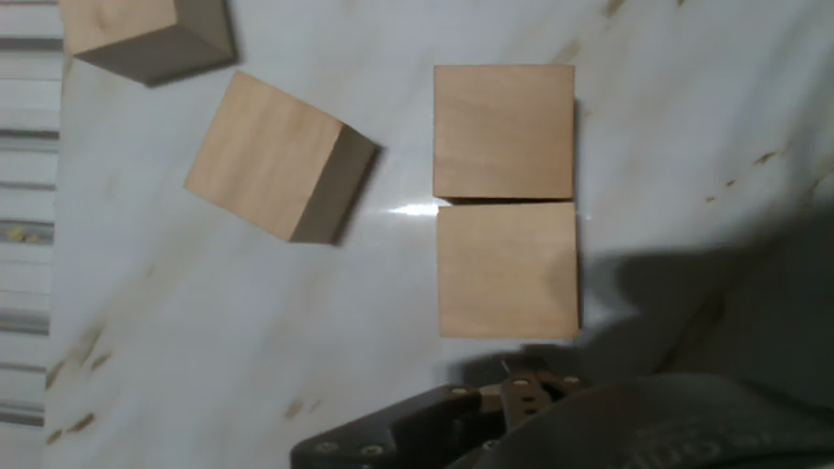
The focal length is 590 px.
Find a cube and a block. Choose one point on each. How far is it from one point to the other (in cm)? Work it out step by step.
Cube: at (282, 156), depth: about 22.2 cm
Block: at (502, 103), depth: about 21.0 cm
Difference across the image: about 8.3 cm
Depth difference = 22.2 - 21.0 = 1.2 cm
Straight-line distance = sqrt(difference across the image^2 + depth difference^2) = sqrt(8.3^2 + 1.2^2) = 8.4 cm
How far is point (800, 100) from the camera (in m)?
0.242
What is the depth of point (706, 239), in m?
0.247
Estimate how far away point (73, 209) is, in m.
0.289
